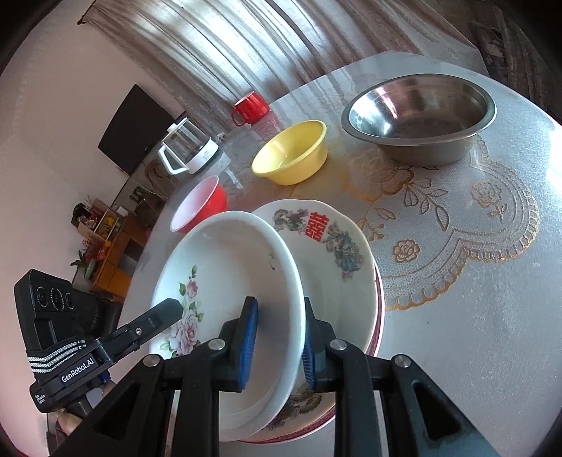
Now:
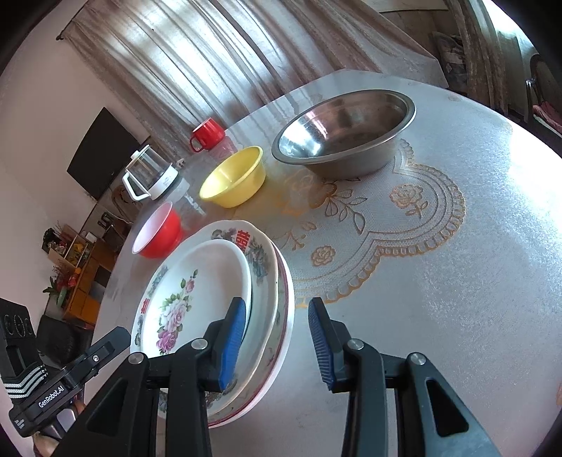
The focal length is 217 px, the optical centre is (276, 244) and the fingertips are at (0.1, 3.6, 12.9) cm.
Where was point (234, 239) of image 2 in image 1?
[306, 222]
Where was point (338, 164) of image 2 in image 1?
[419, 150]
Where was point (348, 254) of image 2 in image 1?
[433, 252]
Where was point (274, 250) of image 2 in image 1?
[366, 240]
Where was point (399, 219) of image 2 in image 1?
[482, 220]
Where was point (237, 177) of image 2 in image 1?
[297, 152]
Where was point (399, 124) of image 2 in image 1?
[482, 119]
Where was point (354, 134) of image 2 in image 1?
[424, 119]
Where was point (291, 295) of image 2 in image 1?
[382, 296]
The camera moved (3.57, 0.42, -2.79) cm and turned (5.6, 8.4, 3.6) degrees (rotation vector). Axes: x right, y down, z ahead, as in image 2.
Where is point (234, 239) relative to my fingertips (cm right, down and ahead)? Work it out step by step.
In image 1: (306, 222)
Lens distortion: small
With the camera's turn undone = (306, 222) rotated by (-5.6, -8.4, -3.6) degrees = (273, 243)
Shift in x = 273 - 234 = 39 px
Pixels from centre = 273 - 276 = -3 px
Depth = (focal length * move right - pixels from centre * move ahead) / shift = (217 * 3.57 - (-3) * (-2.79)) / 39 = (774.69 - 8.37) / 39 = 766.32 / 39 = 19.6 cm
Right of the camera = (x - centre x) * depth / focal length = (234 - 276) * 19.6 / 217 = -3.8 cm
Down from the camera = (y - centre y) * depth / focal length = (239 - 244) * 19.6 / 217 = -0.5 cm
Offset = (right, down, depth) - fingertips = (-3.8, -0.5, 19.6) - (0.1, 3.6, 12.9) = (-3.9, -4.1, 6.7) cm
Between the fingers? no
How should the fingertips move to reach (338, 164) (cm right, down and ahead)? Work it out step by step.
In image 1: (419, 150)
Lens distortion: too large to triangulate
Depth ~ 18.5 cm
Right of the camera ~ 5.7 cm
Down from the camera ~ -7.4 cm
Offset = (right, down, depth) - fingertips = (5.7, -7.4, 18.5) - (0.1, 3.6, 12.9) = (5.6, -11.0, 5.6) cm
Between the fingers? no
